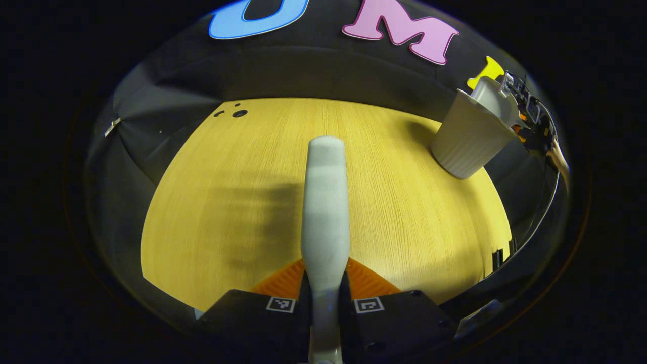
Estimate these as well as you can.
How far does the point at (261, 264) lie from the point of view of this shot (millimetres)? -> 215 mm
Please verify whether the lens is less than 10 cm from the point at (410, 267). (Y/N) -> N
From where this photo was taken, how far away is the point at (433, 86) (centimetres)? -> 38.8 cm
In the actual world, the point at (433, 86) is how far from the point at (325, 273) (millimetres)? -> 710 mm
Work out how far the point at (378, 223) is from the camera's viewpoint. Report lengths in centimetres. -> 27.9 cm
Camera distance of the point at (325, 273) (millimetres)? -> 100 mm
